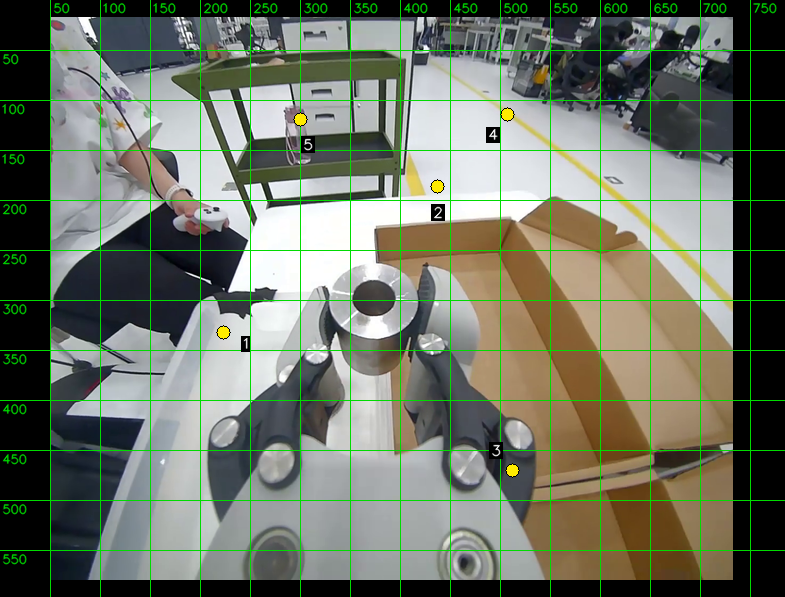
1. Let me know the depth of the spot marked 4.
2.51m
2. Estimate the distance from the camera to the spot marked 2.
1.65m
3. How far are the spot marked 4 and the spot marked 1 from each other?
3.22m
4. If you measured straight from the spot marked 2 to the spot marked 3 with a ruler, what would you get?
1.77m
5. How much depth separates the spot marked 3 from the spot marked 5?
0.90m
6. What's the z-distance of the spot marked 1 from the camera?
0.29m
